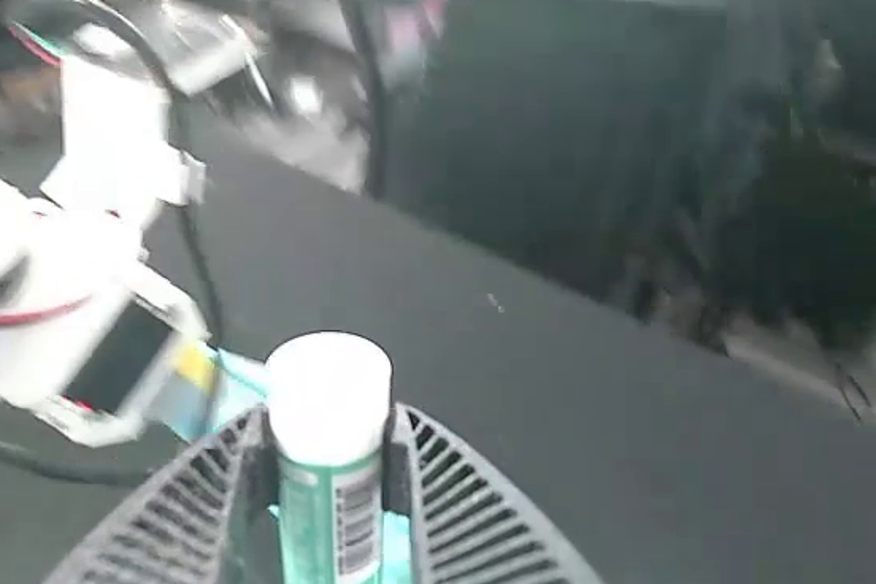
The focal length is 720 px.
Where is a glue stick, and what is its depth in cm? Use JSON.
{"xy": [327, 481], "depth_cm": 12.2}
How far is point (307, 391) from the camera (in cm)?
11.8
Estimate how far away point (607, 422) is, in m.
0.43
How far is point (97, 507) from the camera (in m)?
0.39
